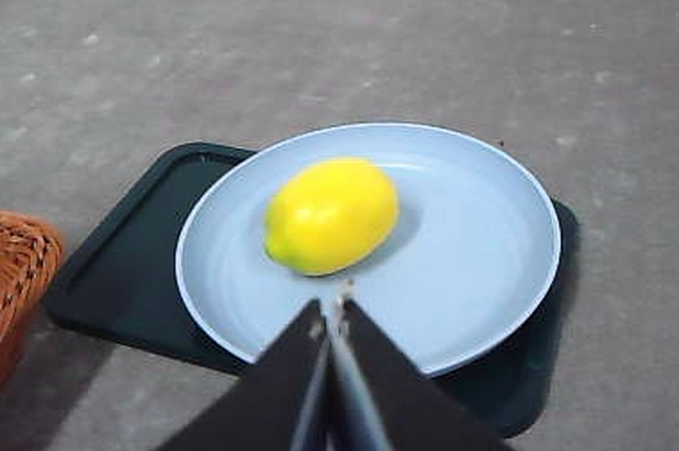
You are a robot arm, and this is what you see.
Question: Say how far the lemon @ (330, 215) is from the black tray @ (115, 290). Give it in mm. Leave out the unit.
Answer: 132

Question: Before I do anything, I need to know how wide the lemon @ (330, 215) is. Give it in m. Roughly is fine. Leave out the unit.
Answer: 0.07

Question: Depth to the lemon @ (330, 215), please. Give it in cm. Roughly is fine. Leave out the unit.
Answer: 40

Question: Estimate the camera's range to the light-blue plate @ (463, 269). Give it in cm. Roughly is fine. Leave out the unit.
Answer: 42

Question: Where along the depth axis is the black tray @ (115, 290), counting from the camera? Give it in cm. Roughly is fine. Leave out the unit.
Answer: 44

